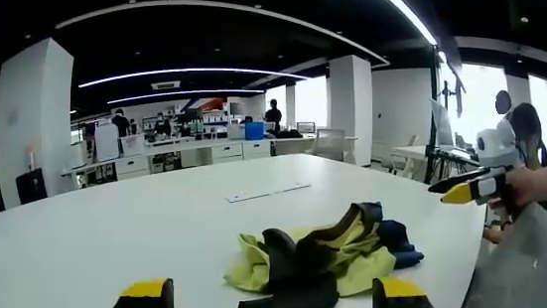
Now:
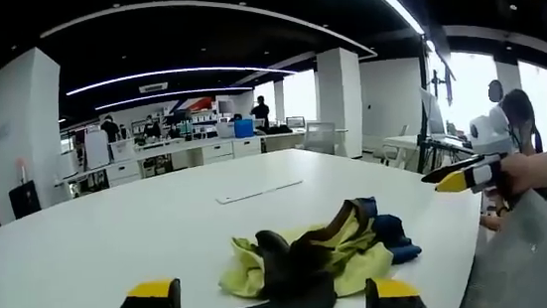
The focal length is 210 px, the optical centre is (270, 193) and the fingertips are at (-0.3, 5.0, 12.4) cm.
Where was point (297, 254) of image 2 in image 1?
[302, 252]
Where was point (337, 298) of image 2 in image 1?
[339, 298]
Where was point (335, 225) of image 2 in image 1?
[341, 226]
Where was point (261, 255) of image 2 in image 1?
[267, 252]
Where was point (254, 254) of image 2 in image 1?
[260, 250]
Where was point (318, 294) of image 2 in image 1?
[320, 293]
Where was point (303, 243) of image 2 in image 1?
[309, 242]
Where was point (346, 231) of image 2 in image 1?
[351, 234]
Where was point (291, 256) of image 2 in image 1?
[296, 254]
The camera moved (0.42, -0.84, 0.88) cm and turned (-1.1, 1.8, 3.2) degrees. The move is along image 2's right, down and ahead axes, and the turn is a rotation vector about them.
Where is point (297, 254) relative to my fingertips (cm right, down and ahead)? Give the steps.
Same point in image 1: (302, 252)
Lens distortion: small
Corrected for the turn = (302, 252) rotated by (1.1, -1.8, -3.2) degrees = (298, 246)
Disparity in y = 246 − 254 = -8 px, too small to triangulate
Depth by eye ≈ 26.2 cm
Right of the camera ≈ 3.4 cm
Down from the camera ≈ 7.9 cm
Offset = (right, down, depth) − fingertips = (3.4, 7.9, 26.2) − (-0.3, 5.0, 12.4) = (3.7, 2.9, 13.8) cm
If I closed now, would that point be between the fingertips? no
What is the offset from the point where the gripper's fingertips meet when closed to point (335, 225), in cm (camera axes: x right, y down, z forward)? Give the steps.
Same point in image 1: (341, 226)
Lens distortion: small
Corrected for the turn = (341, 226) rotated by (1.1, -1.8, -3.2) degrees = (335, 218)
Disparity in y = 218 − 225 = -7 px, too small to triangulate
Depth by eye ≈ 29.2 cm
Right of the camera ≈ 9.3 cm
Down from the camera ≈ 4.6 cm
Offset = (right, down, depth) − fingertips = (9.3, 4.6, 29.2) − (-0.3, 5.0, 12.4) = (9.6, -0.4, 16.8) cm
If I closed now, would that point be between the fingertips? no
